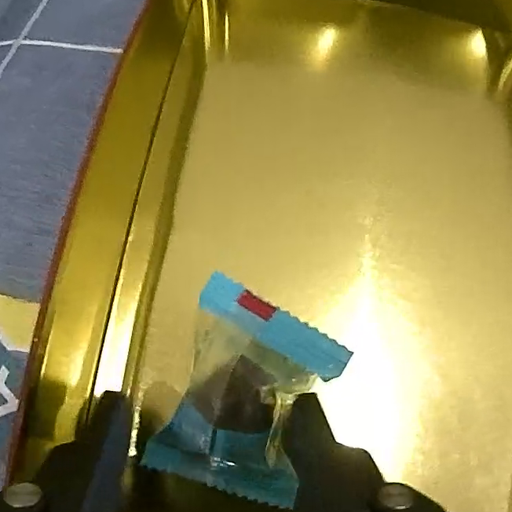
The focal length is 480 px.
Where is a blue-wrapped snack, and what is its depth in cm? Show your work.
Position in the image: (257, 357)
Edges: (216, 488), (281, 309)
Size in the image = sqrt((281 - 216)**2 + (488 - 309)**2) = 190 px
Physical size ~ 5.1 cm
Depth = focal length * physical size / size in the image = 480 * 5.1 / 190 = 12.9 cm
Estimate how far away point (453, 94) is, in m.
0.17
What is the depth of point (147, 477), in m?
0.13
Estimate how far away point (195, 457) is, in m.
0.12
